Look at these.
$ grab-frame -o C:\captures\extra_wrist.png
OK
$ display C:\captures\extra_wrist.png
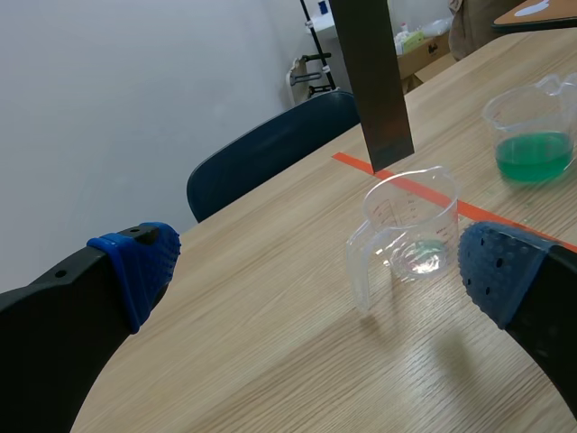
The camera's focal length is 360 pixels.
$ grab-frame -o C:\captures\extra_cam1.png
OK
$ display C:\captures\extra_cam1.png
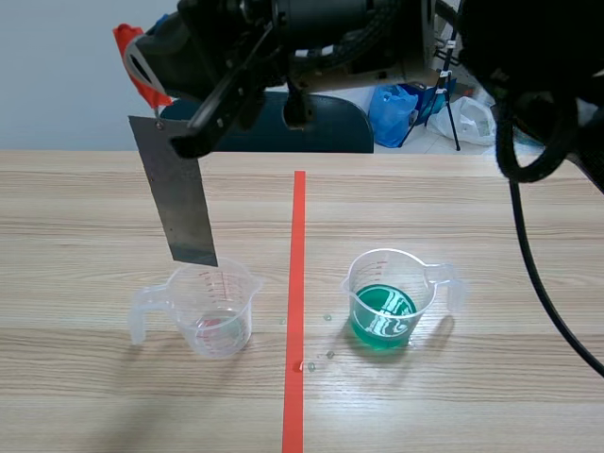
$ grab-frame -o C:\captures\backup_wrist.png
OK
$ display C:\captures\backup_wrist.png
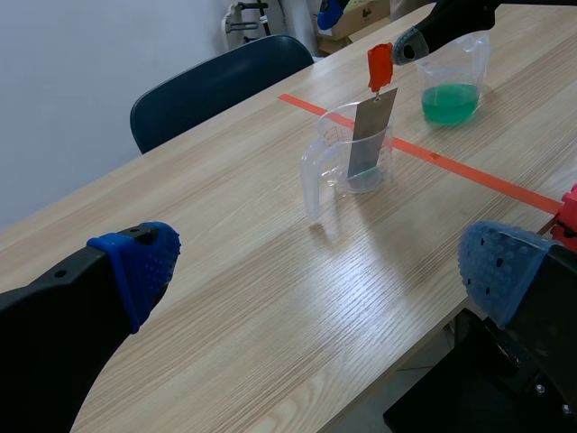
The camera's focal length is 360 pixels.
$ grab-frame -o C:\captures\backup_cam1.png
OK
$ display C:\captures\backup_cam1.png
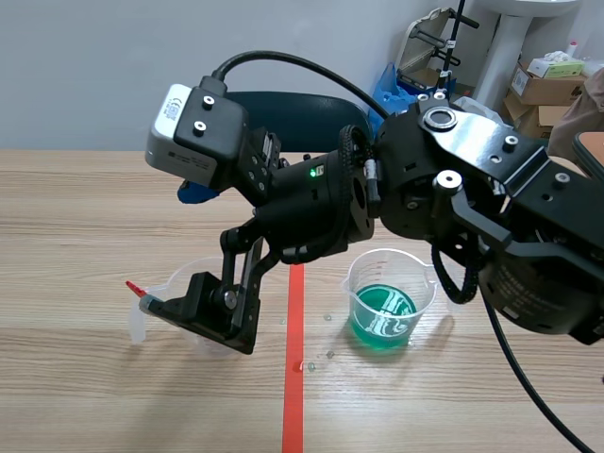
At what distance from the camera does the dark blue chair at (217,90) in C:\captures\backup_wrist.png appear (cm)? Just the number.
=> 75.7
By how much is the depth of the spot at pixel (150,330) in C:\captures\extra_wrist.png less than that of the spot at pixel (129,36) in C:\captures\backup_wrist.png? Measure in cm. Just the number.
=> 73.8
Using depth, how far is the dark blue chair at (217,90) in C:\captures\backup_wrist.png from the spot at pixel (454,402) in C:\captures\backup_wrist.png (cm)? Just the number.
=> 71.6
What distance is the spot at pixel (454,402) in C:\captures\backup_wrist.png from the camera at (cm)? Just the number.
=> 50.2
